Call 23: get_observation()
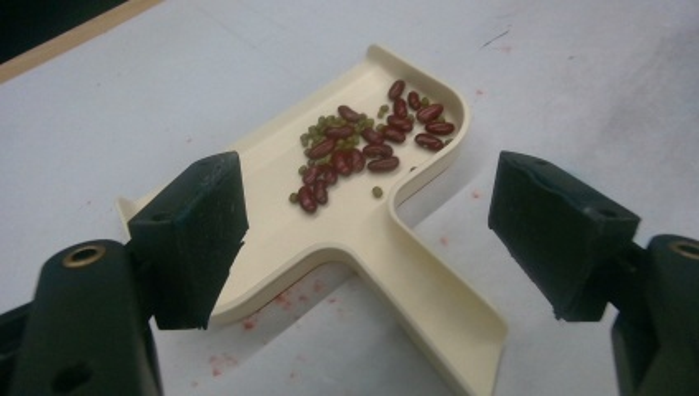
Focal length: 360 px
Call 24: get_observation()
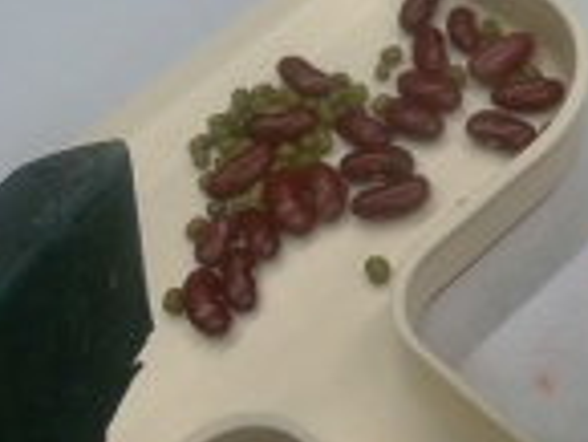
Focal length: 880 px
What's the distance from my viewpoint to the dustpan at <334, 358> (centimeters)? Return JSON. {"answer_cm": 17}
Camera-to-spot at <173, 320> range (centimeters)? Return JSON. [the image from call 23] {"answer_cm": 7}
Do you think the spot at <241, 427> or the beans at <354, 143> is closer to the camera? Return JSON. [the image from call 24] {"answer": "spot at <241, 427>"}
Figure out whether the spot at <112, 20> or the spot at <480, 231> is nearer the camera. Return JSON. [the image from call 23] {"answer": "spot at <480, 231>"}
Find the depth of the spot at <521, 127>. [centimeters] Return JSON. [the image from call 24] {"answer_cm": 18}
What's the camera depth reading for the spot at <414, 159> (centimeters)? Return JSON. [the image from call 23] {"answer_cm": 19}
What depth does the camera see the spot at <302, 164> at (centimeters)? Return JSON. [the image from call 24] {"answer_cm": 19}
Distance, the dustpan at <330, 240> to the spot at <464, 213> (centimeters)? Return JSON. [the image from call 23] {"answer_cm": 6}
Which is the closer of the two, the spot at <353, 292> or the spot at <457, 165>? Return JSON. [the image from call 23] {"answer": "spot at <353, 292>"}
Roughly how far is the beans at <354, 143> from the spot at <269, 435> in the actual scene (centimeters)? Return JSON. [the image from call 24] {"answer_cm": 7}
